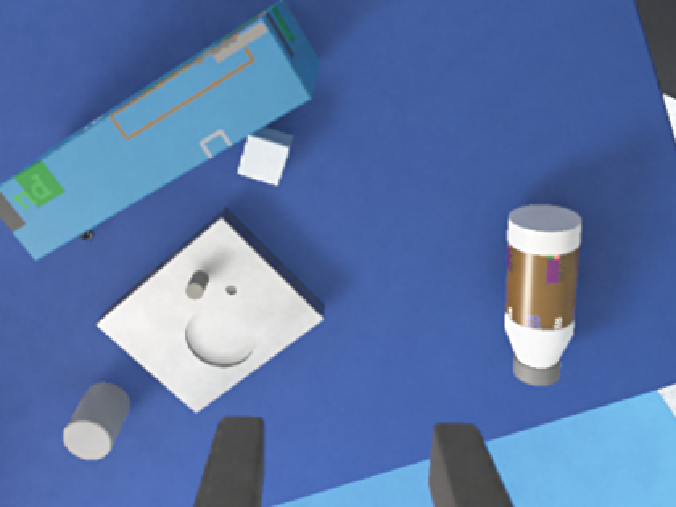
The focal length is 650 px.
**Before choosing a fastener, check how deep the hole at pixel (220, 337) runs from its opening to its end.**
0.4 centimetres.

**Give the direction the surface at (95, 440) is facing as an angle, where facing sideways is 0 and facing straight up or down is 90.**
90°.

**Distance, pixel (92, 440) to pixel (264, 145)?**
25.3 centimetres.

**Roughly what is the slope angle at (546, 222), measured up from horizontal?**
90°.

